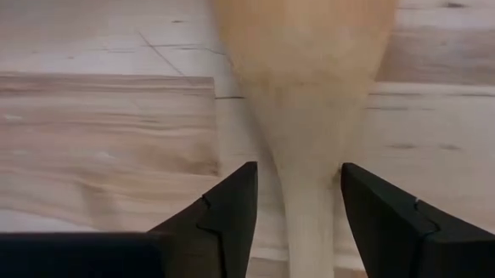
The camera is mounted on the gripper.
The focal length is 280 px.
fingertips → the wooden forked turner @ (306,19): 58 mm.
